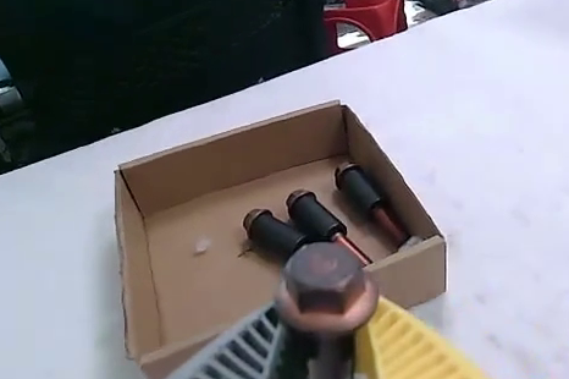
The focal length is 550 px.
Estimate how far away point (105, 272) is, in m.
0.292
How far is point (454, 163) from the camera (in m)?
0.374
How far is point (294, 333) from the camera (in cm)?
11.1
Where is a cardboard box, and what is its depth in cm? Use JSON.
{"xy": [183, 195], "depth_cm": 32.5}
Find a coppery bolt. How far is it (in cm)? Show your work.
Position in the image: (325, 280)
Edge pixels: (283, 277), (364, 277)
Apparent size = 364 − 283 = 81 px
Physical size ≈ 1.6 cm
Distance from the camera = focal length × physical size / apparent size = 550 × 1.6 / 81 = 10.9 cm
